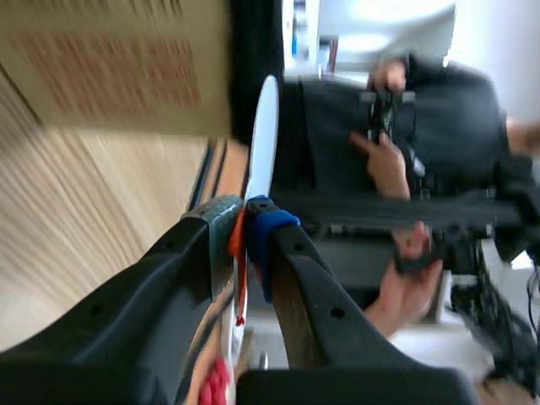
camera-to-point 307,224 distance: 790 mm.
camera-to-point 311,62 distance: 2215 mm.
camera-to-point 400,32 distance: 2389 mm.
